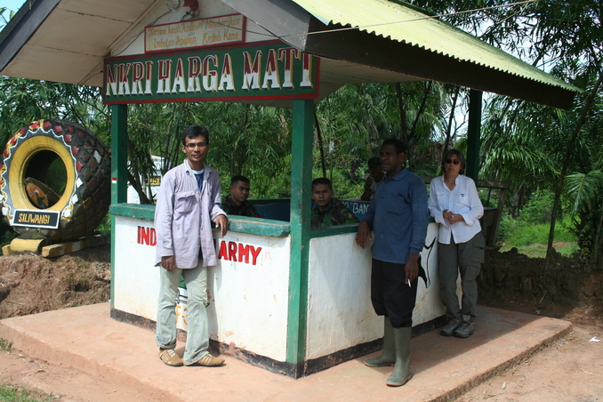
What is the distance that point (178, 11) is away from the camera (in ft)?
15.3

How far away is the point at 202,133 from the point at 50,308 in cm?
336

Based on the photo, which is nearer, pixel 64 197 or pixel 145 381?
pixel 145 381

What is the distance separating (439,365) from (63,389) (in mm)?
2836

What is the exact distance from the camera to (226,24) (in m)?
4.30

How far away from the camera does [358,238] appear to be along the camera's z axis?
417 cm

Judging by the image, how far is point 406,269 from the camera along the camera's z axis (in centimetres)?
388

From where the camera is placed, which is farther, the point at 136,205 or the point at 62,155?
the point at 62,155

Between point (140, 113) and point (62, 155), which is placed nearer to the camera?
point (62, 155)

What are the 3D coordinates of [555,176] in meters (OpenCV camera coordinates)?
(3.58, -0.35, 7.81)

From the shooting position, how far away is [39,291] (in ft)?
20.4

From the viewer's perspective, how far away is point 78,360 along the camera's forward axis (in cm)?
441

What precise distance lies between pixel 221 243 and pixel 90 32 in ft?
7.62

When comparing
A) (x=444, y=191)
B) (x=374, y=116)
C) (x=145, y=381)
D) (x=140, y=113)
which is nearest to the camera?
(x=145, y=381)

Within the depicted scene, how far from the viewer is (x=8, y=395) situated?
3912mm

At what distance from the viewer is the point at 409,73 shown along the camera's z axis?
3.78 meters

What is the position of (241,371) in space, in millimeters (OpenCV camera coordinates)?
(-439, 1245, 4043)

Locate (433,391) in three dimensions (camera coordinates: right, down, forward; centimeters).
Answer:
(90, 130, 376)

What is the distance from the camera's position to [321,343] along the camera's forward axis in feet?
13.3

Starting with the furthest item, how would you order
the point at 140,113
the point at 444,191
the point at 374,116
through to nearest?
the point at 374,116, the point at 140,113, the point at 444,191

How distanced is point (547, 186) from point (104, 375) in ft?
21.8

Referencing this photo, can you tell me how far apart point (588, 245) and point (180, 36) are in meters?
6.13

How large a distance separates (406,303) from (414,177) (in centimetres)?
91
